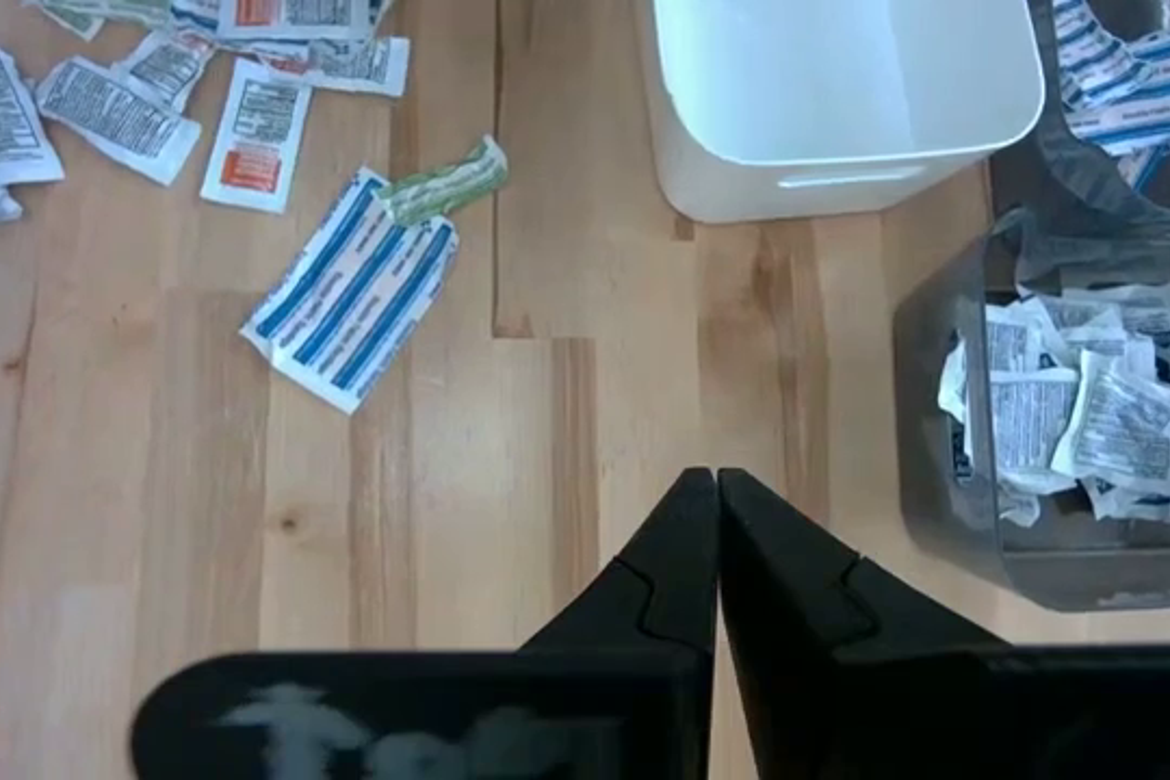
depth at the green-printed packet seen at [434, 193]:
29.8 cm
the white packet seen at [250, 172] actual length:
5.7 cm
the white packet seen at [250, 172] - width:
3.2 cm
